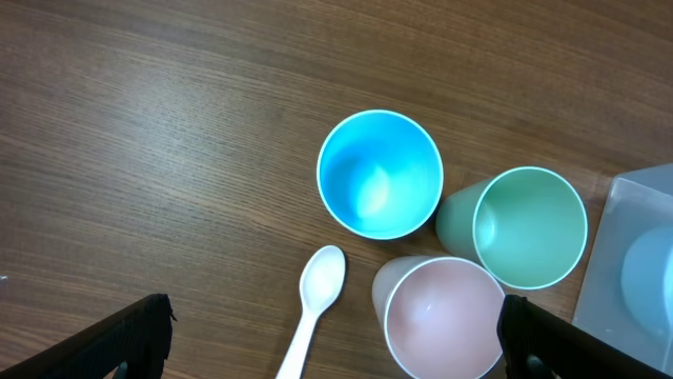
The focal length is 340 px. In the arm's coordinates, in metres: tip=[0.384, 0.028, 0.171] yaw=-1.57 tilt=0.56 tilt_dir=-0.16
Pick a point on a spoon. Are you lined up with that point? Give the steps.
Spoon: at (321, 282)
Where the gripper would land: (313, 254)
Gap right in the picture ≈ 0.006 m
Gap up in the picture ≈ -0.022 m
Picture right, in the arm's axes = (cos(yaw), sin(yaw)) = (cos(-1.57), sin(-1.57)) = (0.001, -1.000)
Picture up, in the arm's axes = (-sin(yaw), cos(yaw)) = (1.000, 0.001)
Move = gap right · picture right + gap up · picture up = 0.006 · (0.001, -1.000) + (-0.022) · (1.000, 0.001) = (-0.022, -0.006) m
New position = tip + move = (0.384, 0.028) + (-0.022, -0.006) = (0.362, 0.022) m
Length of the move = √((-0.022)² + (-0.006)²) = 0.023 m
Lined up (within 0.02 m)? 0.023 ≥ 0.02, so no
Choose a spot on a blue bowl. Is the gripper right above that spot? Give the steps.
Blue bowl: at (380, 161)
Where the gripper would land: (313, 254)
Gap right in the picture ≈ 0.053 m
Gap up in the picture ≈ 0.074 m
Picture right, in the arm's axes = (cos(yaw), sin(yaw)) = (cos(-1.57), sin(-1.57)) = (0.001, -1.000)
Picture up, in the arm's axes = (-sin(yaw), cos(yaw)) = (1.000, 0.001)
Move = gap right · picture right + gap up · picture up = 0.053 · (0.001, -1.000) + 0.074 · (1.000, 0.001) = (0.074, -0.053) m
New position = tip + move = (0.384, 0.028) + (0.074, -0.053) = (0.458, -0.025) m
Length of the move = √(0.074² + (-0.053)²) = 0.091 m
Lined up (within 0.02 m)? 0.091 ≥ 0.02, so no
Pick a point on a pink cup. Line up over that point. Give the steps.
Pink cup: at (461, 352)
Where the gripper would land: (313, 254)
Gap right in the picture ≈ 0.091 m
Gap up in the picture ≈ -0.056 m
Picture right, in the arm's axes = (cos(yaw), sin(yaw)) = (cos(-1.57), sin(-1.57)) = (0.001, -1.000)
Picture up, in the arm's axes = (-sin(yaw), cos(yaw)) = (1.000, 0.001)
Move = gap right · picture right + gap up · picture up = 0.091 · (0.001, -1.000) + (-0.056) · (1.000, 0.001) = (-0.056, -0.091) m
New position = tip + move = (0.384, 0.028) + (-0.056, -0.091) = (0.328, -0.063) m
Length of the move = √((-0.056)² + (-0.091)²) = 0.107 m
Lined up before moving (within 0.02 m)? 0.107 ≥ 0.02, so no
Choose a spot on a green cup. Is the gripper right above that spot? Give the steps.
Green cup: at (512, 220)
Where the gripper would land: (313, 254)
Gap right in the picture ≈ 0.159 m
Gap up in the picture ≈ 0.028 m
Picture right, in the arm's axes = (cos(yaw), sin(yaw)) = (cos(-1.57), sin(-1.57)) = (0.001, -1.000)
Picture up, in the arm's axes = (-sin(yaw), cos(yaw)) = (1.000, 0.001)
Move = gap right · picture right + gap up · picture up = 0.159 · (0.001, -1.000) + 0.028 · (1.000, 0.001) = (0.028, -0.159) m
New position = tip + move = (0.384, 0.028) + (0.028, -0.159) = (0.412, -0.131) m
Length of the move = √(0.028² + (-0.159)²) = 0.161 m
Lined up (within 0.02 m)? 0.161 ≥ 0.02, so no
